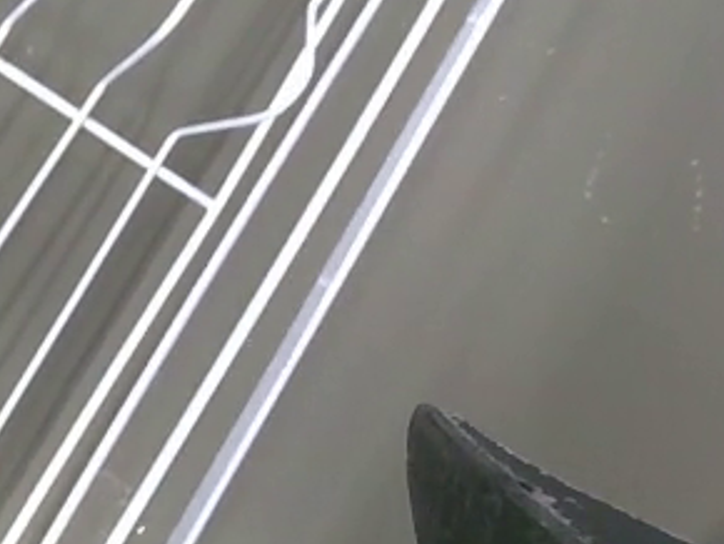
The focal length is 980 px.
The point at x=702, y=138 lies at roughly 42 centimetres from the camera.
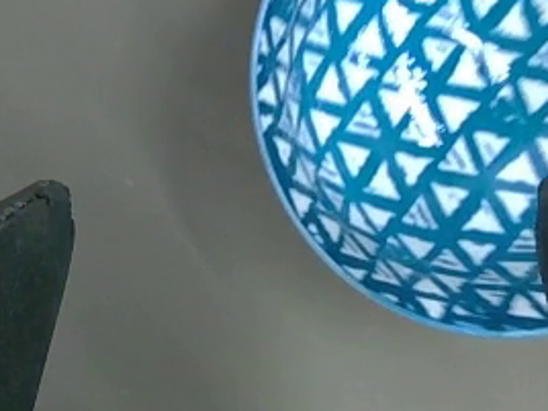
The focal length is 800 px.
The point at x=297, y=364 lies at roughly 24 centimetres from the camera.
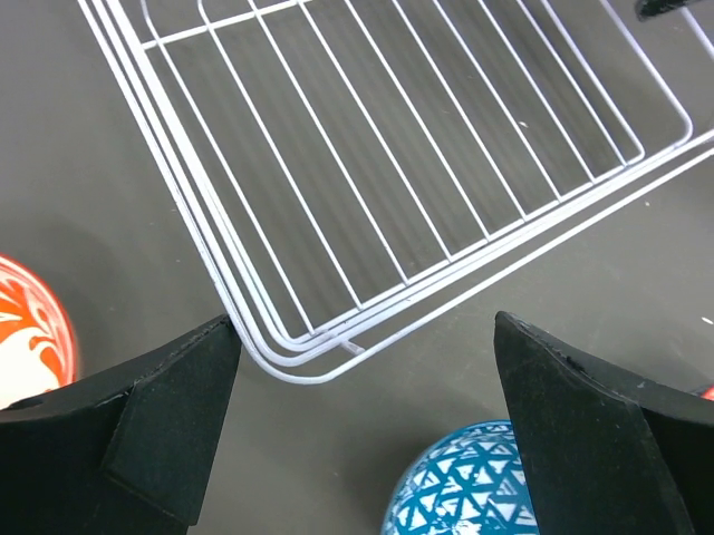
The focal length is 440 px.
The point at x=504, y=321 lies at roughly 14 centimetres from the camera.
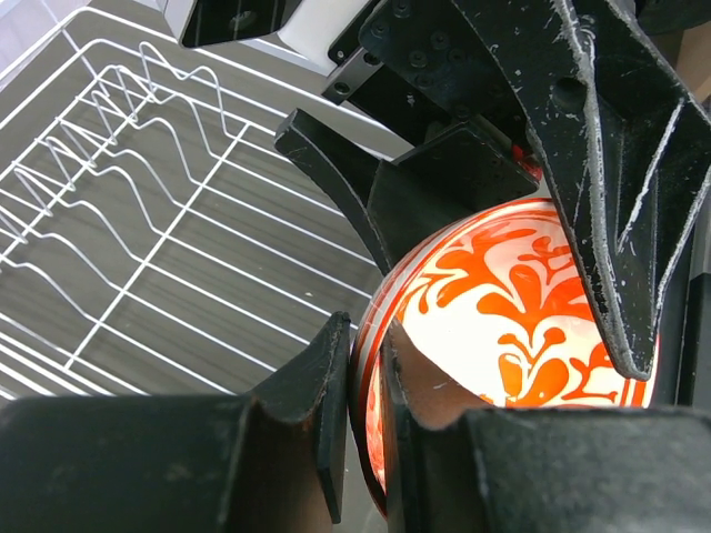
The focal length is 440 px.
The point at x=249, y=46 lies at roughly 50 centimetres from the camera.
